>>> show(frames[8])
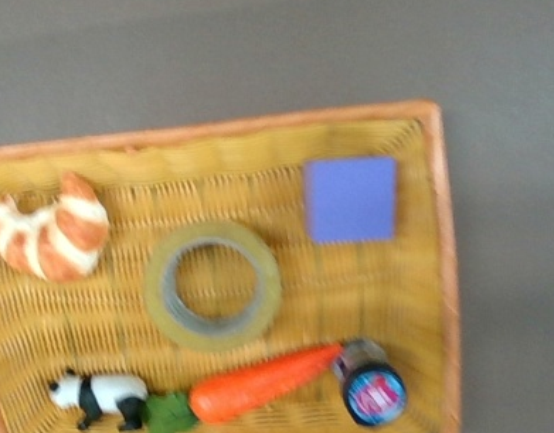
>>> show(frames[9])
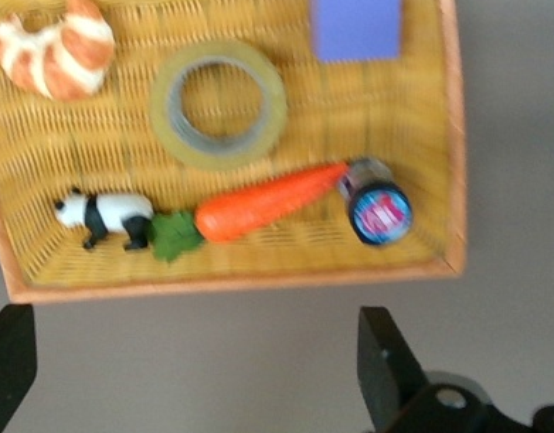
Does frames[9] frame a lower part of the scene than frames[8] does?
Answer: yes
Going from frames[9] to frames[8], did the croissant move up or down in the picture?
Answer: down
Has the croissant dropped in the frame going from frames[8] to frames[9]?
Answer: no
